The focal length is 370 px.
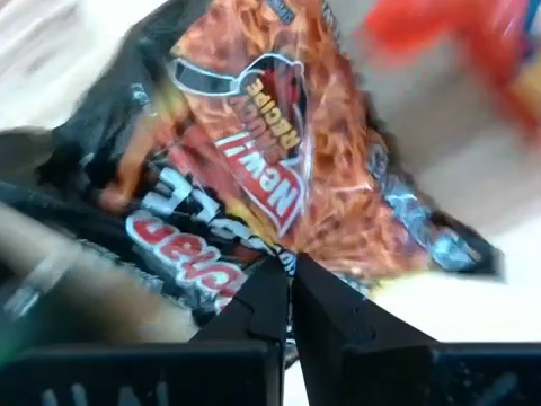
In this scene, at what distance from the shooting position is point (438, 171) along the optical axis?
0.477 ft

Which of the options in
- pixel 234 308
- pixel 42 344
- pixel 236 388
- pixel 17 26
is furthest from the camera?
pixel 42 344

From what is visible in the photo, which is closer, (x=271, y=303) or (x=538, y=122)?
(x=271, y=303)

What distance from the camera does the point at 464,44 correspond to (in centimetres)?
12.5

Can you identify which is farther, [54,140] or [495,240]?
[495,240]

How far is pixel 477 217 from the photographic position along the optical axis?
0.15 meters

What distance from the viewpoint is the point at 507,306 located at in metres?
0.17

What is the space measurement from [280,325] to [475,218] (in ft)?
0.40

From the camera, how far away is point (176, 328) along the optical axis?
0.610 ft

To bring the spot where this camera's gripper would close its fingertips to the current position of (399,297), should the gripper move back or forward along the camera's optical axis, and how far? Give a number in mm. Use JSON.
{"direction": "forward", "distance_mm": 63}

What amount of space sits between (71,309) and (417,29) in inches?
7.19

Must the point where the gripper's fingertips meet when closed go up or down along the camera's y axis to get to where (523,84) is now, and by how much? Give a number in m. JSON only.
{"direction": "up", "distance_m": 0.062}

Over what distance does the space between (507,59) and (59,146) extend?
0.17 meters

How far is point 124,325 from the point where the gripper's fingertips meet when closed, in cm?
11.3

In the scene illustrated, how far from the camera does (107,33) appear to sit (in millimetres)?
122

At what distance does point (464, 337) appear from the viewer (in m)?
0.18

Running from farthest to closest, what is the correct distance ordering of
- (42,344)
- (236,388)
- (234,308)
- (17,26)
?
(42,344)
(17,26)
(234,308)
(236,388)

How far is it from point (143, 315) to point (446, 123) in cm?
16.2

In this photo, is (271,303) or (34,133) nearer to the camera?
(271,303)

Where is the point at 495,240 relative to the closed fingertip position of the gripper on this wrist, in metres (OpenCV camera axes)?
(0.091, -0.004, 0.049)

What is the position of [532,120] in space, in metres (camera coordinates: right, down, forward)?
(0.095, -0.030, 0.136)

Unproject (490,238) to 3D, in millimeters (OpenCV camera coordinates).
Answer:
(94, 15, 159)

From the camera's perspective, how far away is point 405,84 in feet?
0.43

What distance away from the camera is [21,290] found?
6.05 inches

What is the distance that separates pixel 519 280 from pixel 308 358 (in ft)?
0.44

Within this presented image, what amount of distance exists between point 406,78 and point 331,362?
0.10 metres

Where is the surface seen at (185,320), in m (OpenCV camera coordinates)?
(-0.044, 0.060, 0.183)
